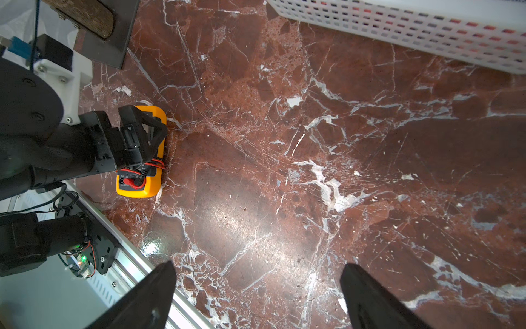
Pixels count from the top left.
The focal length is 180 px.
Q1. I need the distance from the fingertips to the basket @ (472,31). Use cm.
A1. 22.6

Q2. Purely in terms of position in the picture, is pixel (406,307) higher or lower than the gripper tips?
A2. lower

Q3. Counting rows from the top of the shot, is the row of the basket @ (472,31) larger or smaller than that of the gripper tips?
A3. smaller

